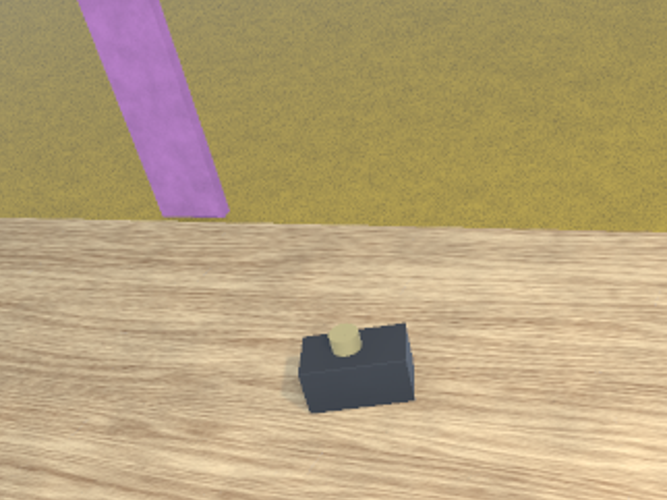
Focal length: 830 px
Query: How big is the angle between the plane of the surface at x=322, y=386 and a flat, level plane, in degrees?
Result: 90°.
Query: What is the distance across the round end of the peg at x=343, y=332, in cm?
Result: 2 cm.
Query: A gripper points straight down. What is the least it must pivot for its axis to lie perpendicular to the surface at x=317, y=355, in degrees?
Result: 1°.
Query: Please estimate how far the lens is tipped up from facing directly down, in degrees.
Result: 59°.
